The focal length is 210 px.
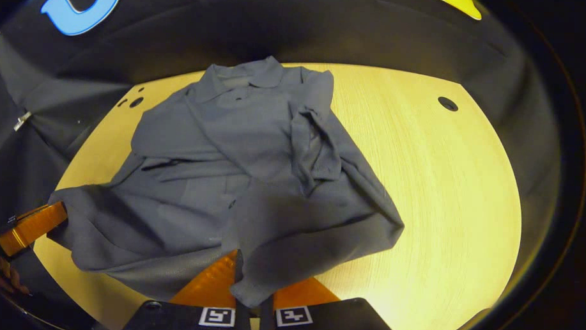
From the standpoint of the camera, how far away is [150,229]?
0.665ft

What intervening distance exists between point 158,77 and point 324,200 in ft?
2.221

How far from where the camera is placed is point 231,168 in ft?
0.896

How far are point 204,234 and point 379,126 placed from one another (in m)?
0.324

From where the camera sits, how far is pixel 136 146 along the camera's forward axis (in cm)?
25.1

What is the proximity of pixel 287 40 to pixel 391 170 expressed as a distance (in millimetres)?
390

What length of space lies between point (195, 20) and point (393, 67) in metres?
0.511

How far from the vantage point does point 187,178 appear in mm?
276

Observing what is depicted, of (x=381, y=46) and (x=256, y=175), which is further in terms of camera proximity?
(x=381, y=46)

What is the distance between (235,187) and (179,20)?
0.449m

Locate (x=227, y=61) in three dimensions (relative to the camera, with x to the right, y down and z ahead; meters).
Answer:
(-0.164, -0.325, 0.479)

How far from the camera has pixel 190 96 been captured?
0.426 metres

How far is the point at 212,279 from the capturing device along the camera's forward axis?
88mm

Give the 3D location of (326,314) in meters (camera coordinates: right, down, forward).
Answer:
(0.018, 0.064, 0.059)

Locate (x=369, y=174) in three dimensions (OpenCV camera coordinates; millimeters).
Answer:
(97, 13, 246)

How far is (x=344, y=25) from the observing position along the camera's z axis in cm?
34.3

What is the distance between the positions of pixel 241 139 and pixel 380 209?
204 millimetres

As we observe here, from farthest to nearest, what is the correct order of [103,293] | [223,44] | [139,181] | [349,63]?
[349,63], [223,44], [139,181], [103,293]

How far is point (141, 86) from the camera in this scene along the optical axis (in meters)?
0.546

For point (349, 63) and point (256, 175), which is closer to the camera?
point (256, 175)

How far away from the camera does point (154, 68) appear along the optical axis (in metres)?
0.467

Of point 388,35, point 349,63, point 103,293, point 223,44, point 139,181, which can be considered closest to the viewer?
point 103,293

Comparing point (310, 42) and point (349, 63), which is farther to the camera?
point (349, 63)
